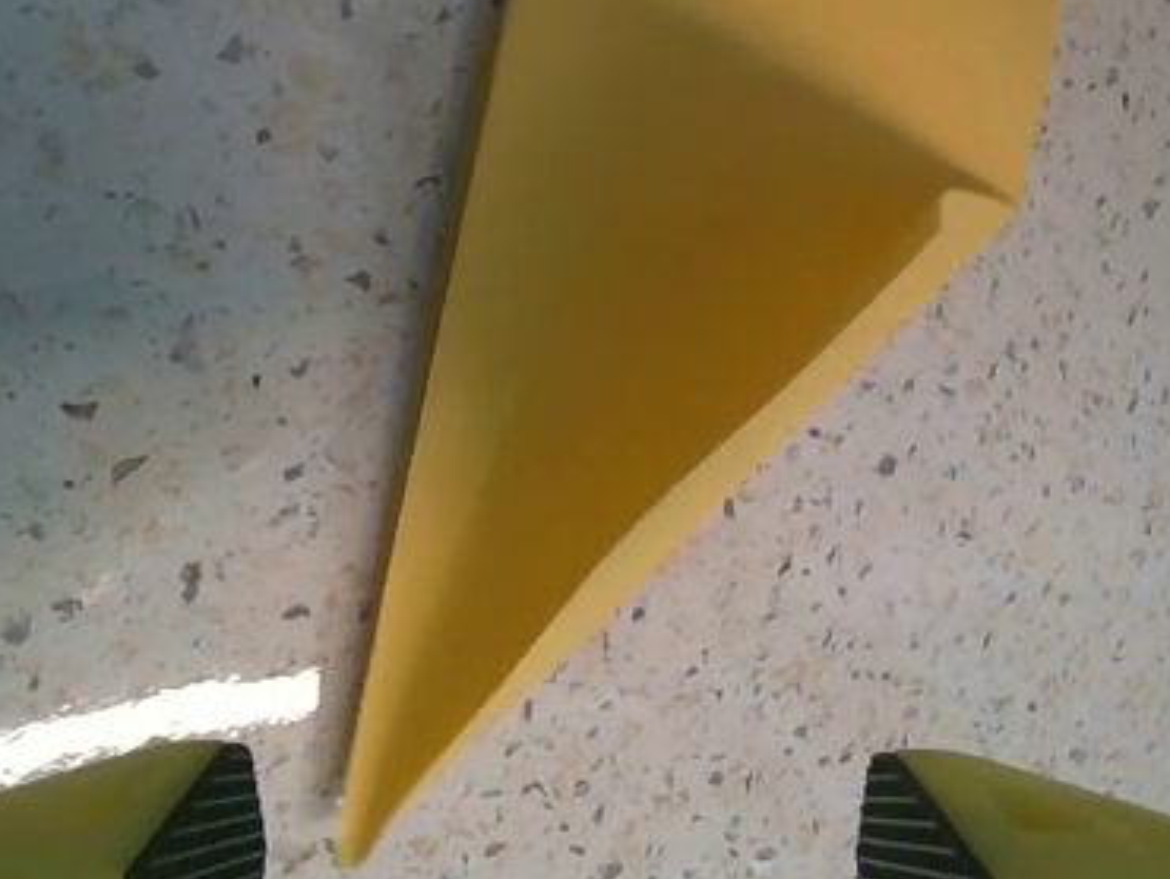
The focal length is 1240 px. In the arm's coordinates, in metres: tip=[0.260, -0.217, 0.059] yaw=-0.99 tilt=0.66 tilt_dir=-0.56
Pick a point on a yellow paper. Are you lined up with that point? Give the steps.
Yellow paper: at (779, 36)
Where the gripper would land if lowered straight down: (296, 589)
Offset right in the picture ≈ 0.066 m
Offset up in the picture ≈ 0.060 m
Picture right, in the arm's axes = (cos(yaw), sin(yaw)) = (cos(-0.99), sin(-0.99)) = (0.549, -0.836)
Picture up, in the arm's axes = (-sin(yaw), cos(yaw)) = (0.836, 0.549)
Move = offset right * picture right + offset up * picture up = 0.066 * (0.549, -0.836) + 0.060 * (0.836, 0.549) = (0.086, -0.022) m
New position = tip + move = (0.260, -0.217) + (0.086, -0.022) = (0.346, -0.239) m
Length of the move = sqrt(0.086^2 + (-0.022)^2) = 0.089 m
Lined up (within 0.02 m)? 0.089 >= 0.02, so no
